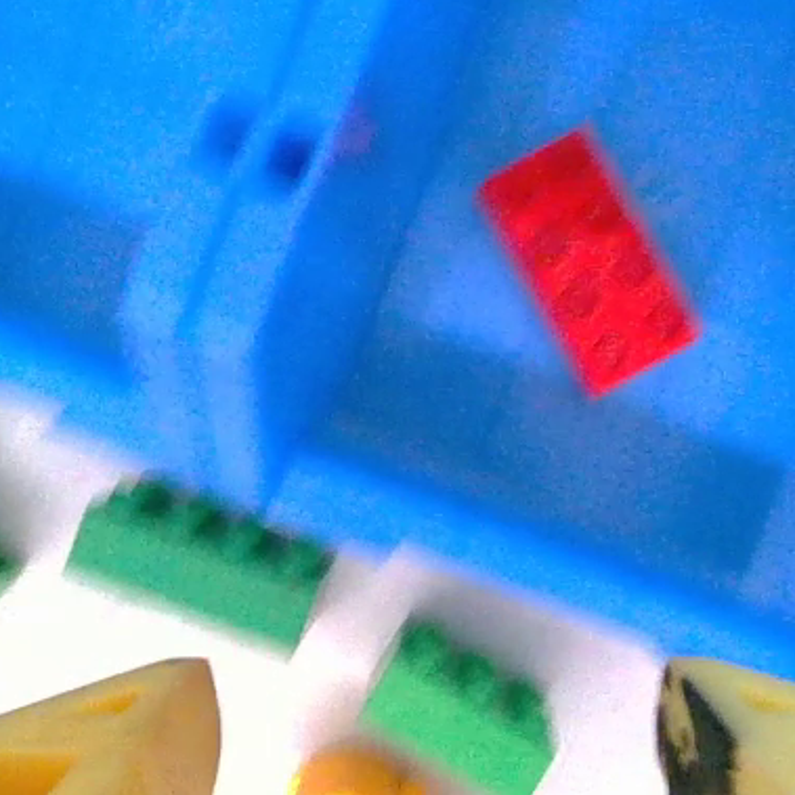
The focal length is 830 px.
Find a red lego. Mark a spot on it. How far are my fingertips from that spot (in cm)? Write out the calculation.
Where the fingertips would meet: at (437, 701), depth ≈ 9.3 cm
Red lego: at (613, 303), depth ≈ 21.6 cm
Ahead = object depth - fingertip depth = 21.6 - 9.3 = 12.3 cm
Right of the fingertips ≈ 4.8 cm
Down from the fingertips ≈ -5.8 cm
Total distance = sqrt(ahead^2 + right^2 + down^2) = sqrt(12.3^2 + 4.8^2 + (-5.8)^2) = 14.4 cm
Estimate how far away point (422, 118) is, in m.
0.20
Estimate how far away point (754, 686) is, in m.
0.08
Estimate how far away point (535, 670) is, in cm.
23.8
